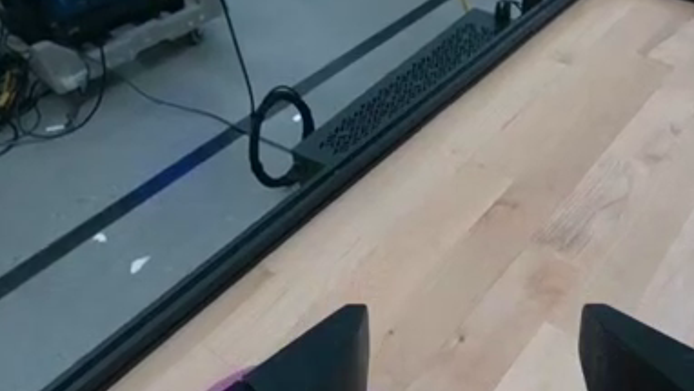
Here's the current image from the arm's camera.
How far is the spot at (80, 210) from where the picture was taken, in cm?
185.7 cm, roughly.
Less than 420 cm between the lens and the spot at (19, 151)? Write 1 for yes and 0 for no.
1
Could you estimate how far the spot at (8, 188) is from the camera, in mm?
It's roughly 1980 mm from the lens.
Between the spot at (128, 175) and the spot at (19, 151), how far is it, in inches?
About 17.1 in, straight-line.
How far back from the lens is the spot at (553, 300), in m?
The spot at (553, 300) sits about 0.414 m away.
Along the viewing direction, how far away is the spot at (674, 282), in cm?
41.1 cm.
